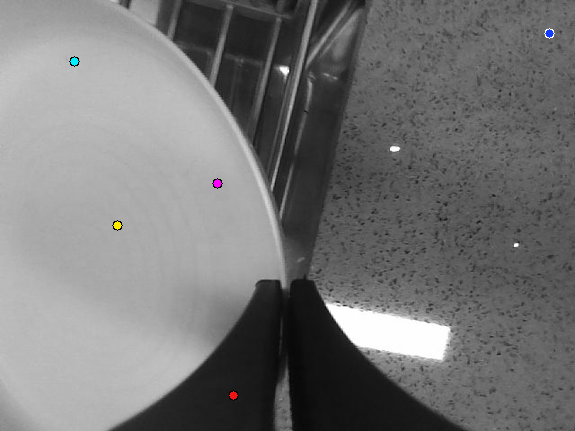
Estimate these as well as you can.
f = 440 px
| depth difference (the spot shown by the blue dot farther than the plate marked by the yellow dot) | 9.4 centimetres |
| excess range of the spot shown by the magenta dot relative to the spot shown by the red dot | 8.1 centimetres |
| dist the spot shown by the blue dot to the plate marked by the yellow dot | 25.9 centimetres |
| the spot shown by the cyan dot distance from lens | 15.8 centimetres |
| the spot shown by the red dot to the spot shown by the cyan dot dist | 13.8 centimetres |
